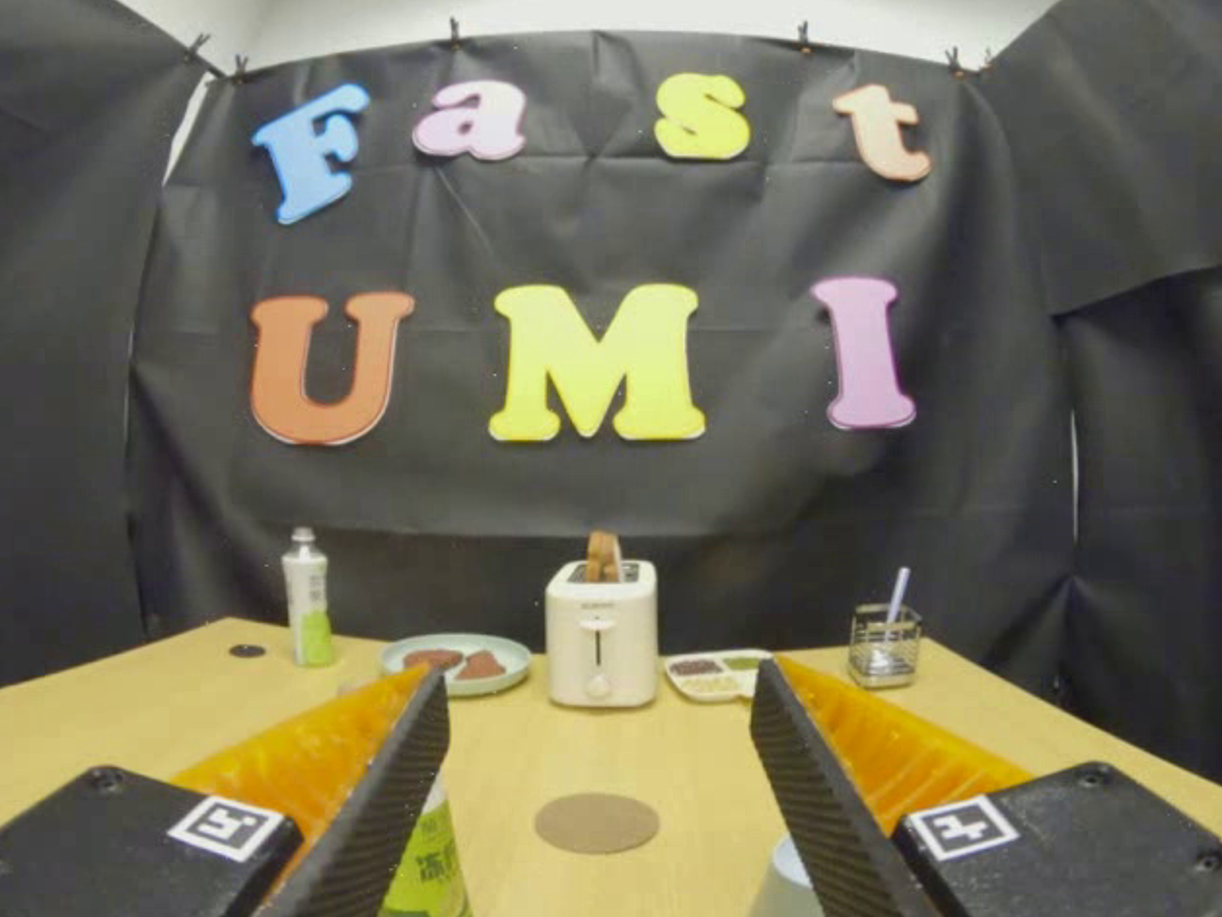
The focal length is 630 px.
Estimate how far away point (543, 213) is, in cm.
105.6
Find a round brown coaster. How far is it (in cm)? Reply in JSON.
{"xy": [596, 824], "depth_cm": 37.5}
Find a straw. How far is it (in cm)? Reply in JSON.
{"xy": [899, 590], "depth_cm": 70.7}
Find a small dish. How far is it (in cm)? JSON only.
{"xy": [717, 672], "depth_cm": 72.0}
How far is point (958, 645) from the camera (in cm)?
88.5
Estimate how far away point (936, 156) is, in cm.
101.4
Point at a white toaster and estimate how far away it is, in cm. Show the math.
Position in the image: (600, 629)
Endpoints: (545, 633), (656, 633)
Apparent span = 656 - 545 = 111 px
True span: about 12.3 cm
Distance from the camera = focal length * true span / apparent span = 630 * 12.3 / 111 = 69.8 cm
